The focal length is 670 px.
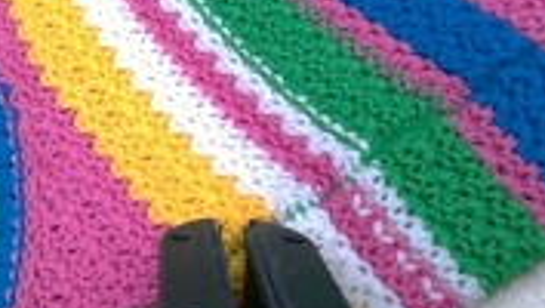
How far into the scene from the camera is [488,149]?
0.391 feet

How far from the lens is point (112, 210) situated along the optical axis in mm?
101

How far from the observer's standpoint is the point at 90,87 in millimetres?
126

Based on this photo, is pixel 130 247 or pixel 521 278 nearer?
pixel 130 247

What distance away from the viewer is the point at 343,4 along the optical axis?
0.133 metres

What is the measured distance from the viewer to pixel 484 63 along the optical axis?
125 mm

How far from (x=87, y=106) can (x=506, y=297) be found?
7.8cm

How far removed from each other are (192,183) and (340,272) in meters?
0.027

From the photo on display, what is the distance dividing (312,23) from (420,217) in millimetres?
42

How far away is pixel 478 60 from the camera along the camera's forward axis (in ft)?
0.412

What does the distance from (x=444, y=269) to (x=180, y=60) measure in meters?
0.062

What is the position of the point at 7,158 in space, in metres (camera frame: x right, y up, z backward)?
(-0.044, -0.001, -0.107)

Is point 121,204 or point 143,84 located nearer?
point 121,204

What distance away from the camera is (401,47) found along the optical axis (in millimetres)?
128

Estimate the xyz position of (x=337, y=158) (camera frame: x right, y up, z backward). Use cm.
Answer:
(1.1, -0.1, -12.1)

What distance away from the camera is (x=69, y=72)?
0.429ft

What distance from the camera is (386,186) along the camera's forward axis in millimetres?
118

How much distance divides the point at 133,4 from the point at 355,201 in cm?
6.0

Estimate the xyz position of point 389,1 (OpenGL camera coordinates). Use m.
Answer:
(0.021, 0.028, -0.133)

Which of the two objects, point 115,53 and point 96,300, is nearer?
point 96,300
